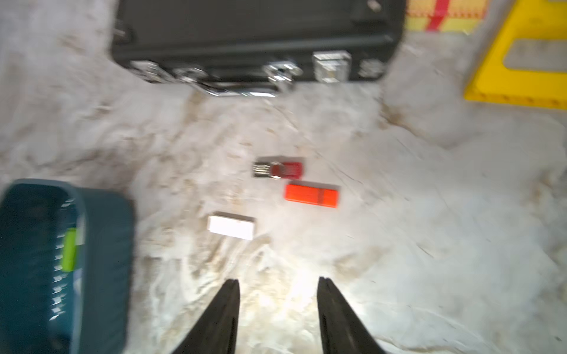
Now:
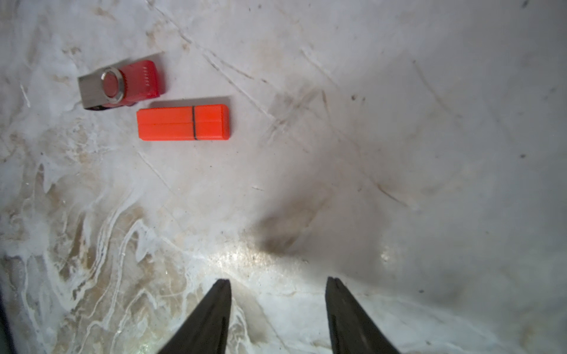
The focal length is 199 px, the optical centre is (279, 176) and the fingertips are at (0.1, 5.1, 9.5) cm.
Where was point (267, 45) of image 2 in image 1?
[363, 166]
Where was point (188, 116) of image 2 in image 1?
[316, 192]
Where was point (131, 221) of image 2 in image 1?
[260, 244]
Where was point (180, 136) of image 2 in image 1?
[310, 201]
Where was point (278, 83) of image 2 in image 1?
[367, 185]
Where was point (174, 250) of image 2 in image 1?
[286, 266]
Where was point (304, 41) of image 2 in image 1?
[382, 168]
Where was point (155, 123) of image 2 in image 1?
[296, 193]
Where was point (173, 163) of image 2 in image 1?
[297, 214]
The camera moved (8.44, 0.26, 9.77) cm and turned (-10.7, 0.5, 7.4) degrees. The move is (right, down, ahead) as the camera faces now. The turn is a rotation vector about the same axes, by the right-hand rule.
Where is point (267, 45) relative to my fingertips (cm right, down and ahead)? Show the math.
In image 1: (363, 166)
Lens distortion: small
With the camera's turn undone = (363, 166) rotated by (10.7, -0.5, -7.4) degrees = (359, 117)
Disparity in x = 359 - 267 = 92 px
Pixels from centre = 359 - 279 = 80 px
Depth = (focal length * move right - pixels from centre * move ahead) / disparity = (199 * 8.44 - 80 * 9.77) / 92 = (1679.56 - 781.6) / 92 = 897.96 / 92 = 9.8 cm
Right of the camera ~ -0.6 cm
Down from the camera ~ -6.0 cm
From the fingertips = (right, down, depth) - fingertips = (-0.6, -6.0, 9.8) - (0.1, 5.1, 9.5) = (-0.7, -11.1, 0.3) cm
If I closed now, would that point be between the fingertips? no
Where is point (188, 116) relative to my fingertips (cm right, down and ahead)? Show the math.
In image 1: (316, 192)
Lens distortion: small
With the camera's turn undone = (316, 192) rotated by (10.7, -0.5, -7.4) degrees = (314, 150)
Disparity in x = 314 - 188 = 126 px
Pixels from centre = 314 - 279 = 35 px
Depth = (focal length * move right - pixels from centre * move ahead) / disparity = (199 * 8.44 - 35 * 9.77) / 126 = (1679.56 - 341.95) / 126 = 1337.61 / 126 = 10.6 cm
Right of the camera ~ -4.9 cm
Down from the camera ~ -3.0 cm
From the fingertips = (right, down, depth) - fingertips = (-4.9, -3.0, 10.6) - (0.1, 5.1, 9.5) = (-5.0, -8.1, 1.1) cm
If I closed now, would that point be between the fingertips? no
